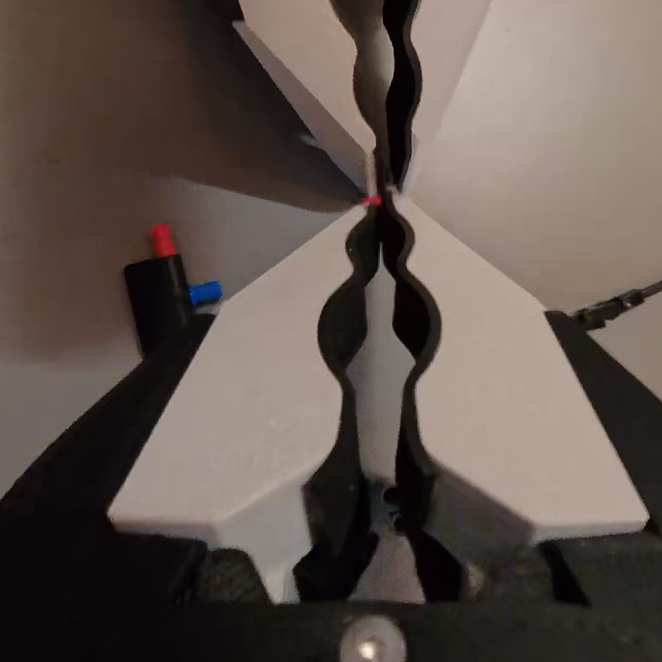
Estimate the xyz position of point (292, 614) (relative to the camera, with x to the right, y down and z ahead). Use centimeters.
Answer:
(-0.3, 2.5, 5.6)

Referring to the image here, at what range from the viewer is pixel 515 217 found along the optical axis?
0.558 ft

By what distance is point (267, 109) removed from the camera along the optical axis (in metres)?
0.163

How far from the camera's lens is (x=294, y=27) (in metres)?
0.115

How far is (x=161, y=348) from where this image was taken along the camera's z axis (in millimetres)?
91

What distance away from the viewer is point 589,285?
0.567 feet

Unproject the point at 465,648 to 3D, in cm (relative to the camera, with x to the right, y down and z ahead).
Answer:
(1.2, 2.7, 5.3)

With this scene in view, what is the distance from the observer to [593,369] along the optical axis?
0.270ft

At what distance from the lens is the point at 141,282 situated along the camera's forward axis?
0.518 feet

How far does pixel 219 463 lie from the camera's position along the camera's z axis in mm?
74

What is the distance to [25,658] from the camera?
59 mm
